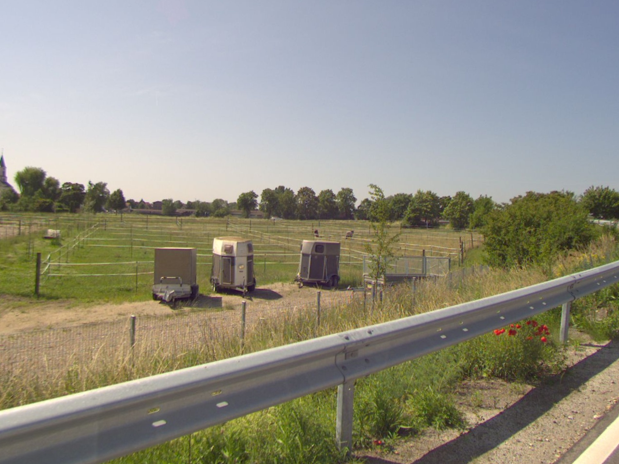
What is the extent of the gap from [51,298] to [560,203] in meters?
29.1

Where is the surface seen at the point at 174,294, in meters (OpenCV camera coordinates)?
(-5.82, 2.58, 20.60)

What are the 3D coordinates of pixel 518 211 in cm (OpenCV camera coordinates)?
(1280, -123, 2989)

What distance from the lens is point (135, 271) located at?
28.9m

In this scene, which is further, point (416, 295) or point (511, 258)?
point (511, 258)

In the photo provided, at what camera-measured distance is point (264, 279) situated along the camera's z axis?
31.4 meters

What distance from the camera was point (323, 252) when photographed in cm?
2913

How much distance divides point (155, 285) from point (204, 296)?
3.05 meters

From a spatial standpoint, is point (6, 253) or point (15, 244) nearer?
point (6, 253)

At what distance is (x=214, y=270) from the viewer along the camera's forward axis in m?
26.5

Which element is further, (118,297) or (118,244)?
(118,244)

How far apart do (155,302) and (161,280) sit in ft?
3.09

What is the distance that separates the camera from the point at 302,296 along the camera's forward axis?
25141 millimetres

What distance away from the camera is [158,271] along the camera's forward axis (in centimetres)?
2119

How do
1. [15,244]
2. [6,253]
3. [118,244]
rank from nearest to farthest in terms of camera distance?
[6,253] → [15,244] → [118,244]

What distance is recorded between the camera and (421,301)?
16.4 m

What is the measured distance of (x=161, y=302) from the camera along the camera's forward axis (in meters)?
21.2

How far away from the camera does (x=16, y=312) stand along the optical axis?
17.9 metres

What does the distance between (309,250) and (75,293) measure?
1284 centimetres

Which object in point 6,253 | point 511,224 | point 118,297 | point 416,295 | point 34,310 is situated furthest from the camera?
point 6,253

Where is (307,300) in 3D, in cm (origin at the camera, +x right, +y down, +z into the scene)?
(-14, 320, 2355)

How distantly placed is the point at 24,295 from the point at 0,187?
532 cm

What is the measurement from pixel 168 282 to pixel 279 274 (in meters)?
11.6
